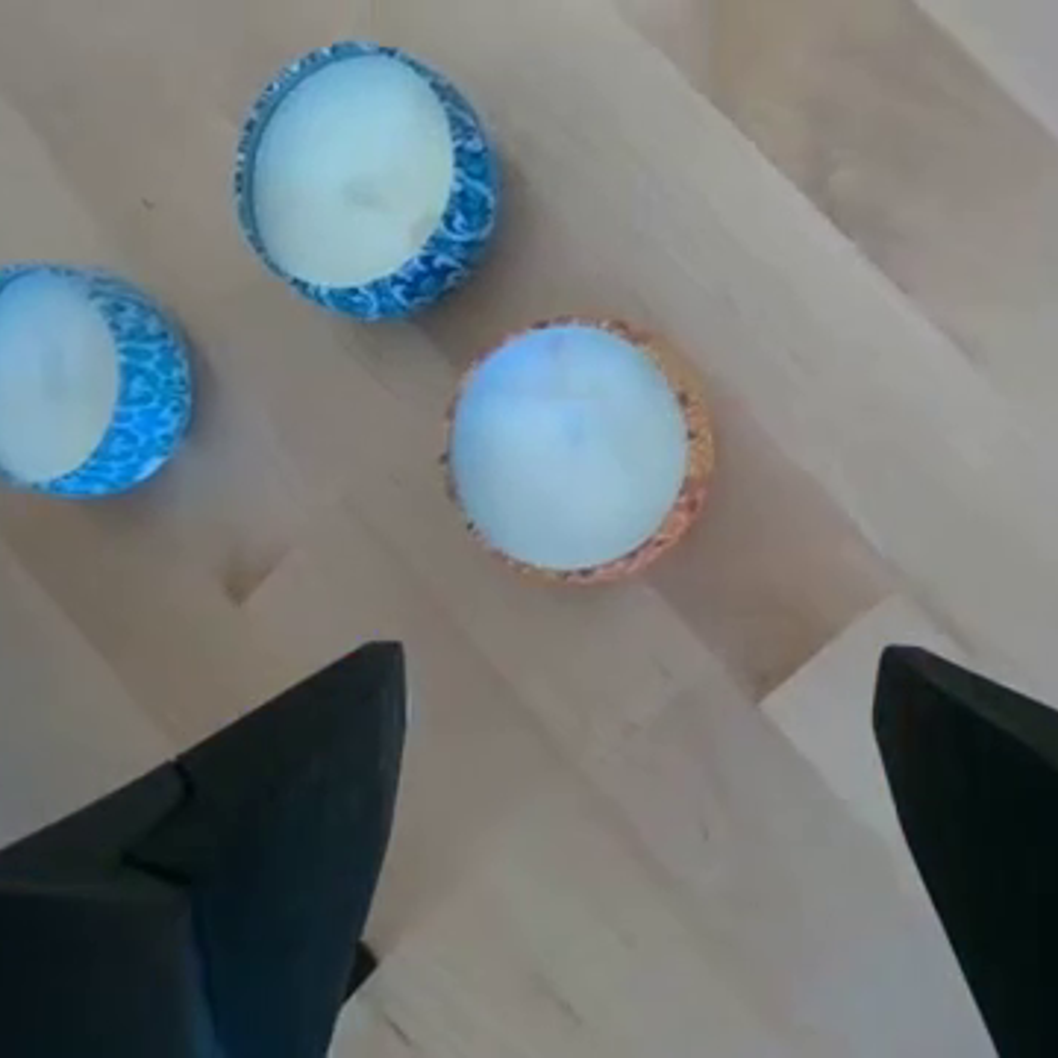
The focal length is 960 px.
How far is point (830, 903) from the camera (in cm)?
24.0
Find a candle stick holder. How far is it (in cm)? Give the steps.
Location: (336, 177)
Opposite edges: (270, 85), (463, 278)
Apparent size = √((463 − 270)² + (278 − 85)²) = 273 px
Physical size ≈ 6.5 cm
Distance from the camera = focal length × physical size / apparent size = 960 × 6.5 / 273 = 22.9 cm
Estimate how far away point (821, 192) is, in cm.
23.1
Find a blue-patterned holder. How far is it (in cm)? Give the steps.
Location: (395, 295)
Opposite edges: (270, 85), (463, 278)
Apparent size = √((463 − 270)² + (278 − 85)²) = 273 px
Physical size ≈ 6.5 cm
Distance from the camera = focal length × physical size / apparent size = 960 × 6.5 / 273 = 22.9 cm
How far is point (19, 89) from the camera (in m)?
0.284
